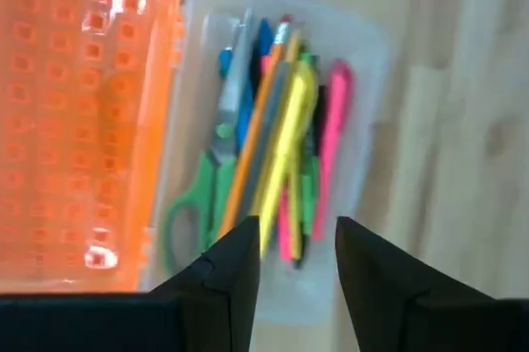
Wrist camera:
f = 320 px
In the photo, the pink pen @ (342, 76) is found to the right of the gripper.
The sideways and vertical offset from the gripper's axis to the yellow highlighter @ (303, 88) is 1 centimetre right and 4 centimetres up.
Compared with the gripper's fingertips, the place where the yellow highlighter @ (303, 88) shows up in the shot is higher.
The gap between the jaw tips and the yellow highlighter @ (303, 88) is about 12 centimetres.
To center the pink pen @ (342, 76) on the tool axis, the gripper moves 4 centimetres right and 5 centimetres up.
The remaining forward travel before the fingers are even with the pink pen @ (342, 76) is 14 centimetres.
